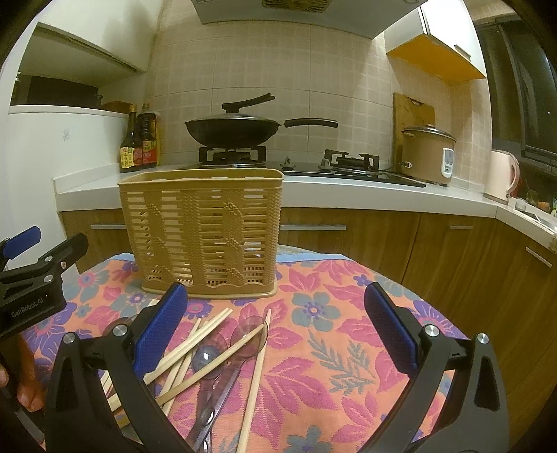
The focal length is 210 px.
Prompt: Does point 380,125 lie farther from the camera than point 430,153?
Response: Yes

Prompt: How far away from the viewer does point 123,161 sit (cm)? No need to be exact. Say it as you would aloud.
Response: Sixty-four centimetres

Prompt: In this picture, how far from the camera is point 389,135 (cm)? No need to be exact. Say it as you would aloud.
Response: Ninety-five centimetres

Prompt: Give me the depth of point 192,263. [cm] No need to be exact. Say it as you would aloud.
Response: Twenty-three centimetres

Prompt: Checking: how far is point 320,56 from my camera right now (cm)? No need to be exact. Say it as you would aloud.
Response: Seventy-eight centimetres

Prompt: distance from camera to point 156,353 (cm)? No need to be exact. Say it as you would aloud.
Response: Six centimetres

